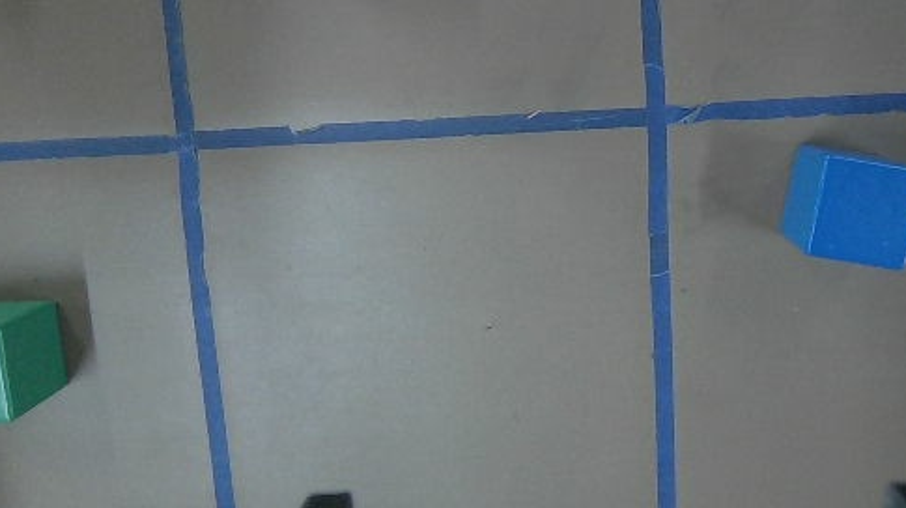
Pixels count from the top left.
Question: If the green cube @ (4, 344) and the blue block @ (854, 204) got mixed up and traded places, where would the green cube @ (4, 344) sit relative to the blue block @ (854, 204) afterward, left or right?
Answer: right

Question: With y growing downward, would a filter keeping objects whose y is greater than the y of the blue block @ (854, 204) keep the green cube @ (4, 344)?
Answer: yes

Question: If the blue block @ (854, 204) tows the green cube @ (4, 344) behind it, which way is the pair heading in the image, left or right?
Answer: right

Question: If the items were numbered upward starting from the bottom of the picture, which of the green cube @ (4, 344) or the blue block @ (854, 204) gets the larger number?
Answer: the blue block

